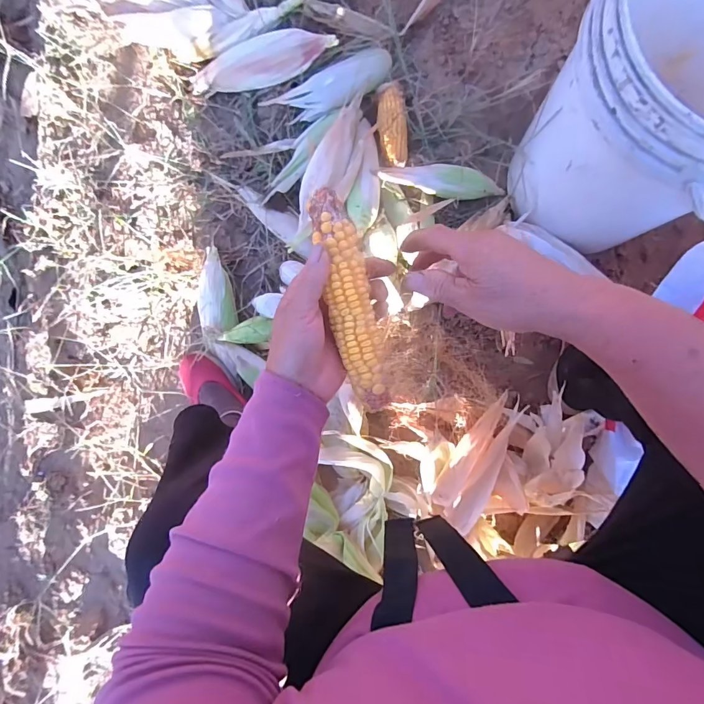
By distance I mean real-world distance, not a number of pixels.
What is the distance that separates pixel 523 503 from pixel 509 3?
2.851 ft

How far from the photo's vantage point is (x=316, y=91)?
2.418ft

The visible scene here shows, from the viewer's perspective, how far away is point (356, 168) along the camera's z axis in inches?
27.95

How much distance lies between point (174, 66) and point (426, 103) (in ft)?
1.586

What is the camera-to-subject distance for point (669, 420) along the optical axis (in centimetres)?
25.0

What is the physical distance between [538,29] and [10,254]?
43.54 inches

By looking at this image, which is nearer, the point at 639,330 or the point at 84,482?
the point at 639,330

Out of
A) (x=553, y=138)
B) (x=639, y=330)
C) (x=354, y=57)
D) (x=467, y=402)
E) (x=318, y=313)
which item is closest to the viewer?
(x=639, y=330)

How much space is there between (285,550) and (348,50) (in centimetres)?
83.0

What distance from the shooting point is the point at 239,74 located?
2.423 feet

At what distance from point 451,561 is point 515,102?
2.516 ft

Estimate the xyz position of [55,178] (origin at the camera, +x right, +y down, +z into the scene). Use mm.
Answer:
(-590, -344, 802)

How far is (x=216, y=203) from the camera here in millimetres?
768

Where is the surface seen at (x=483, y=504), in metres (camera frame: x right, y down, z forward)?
(0.210, 0.243, 0.645)

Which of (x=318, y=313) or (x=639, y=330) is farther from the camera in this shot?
(x=318, y=313)

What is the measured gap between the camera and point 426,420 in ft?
2.257

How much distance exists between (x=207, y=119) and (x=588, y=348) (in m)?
0.807

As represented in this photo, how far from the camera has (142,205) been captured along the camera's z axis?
0.794 meters

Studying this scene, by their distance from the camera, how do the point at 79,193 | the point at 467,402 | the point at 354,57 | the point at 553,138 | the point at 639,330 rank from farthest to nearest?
the point at 79,193, the point at 354,57, the point at 467,402, the point at 553,138, the point at 639,330

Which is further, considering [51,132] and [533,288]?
[51,132]

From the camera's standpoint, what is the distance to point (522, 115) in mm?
742

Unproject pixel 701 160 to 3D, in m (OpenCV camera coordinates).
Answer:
(0.349, -0.191, 0.402)

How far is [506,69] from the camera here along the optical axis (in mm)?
724
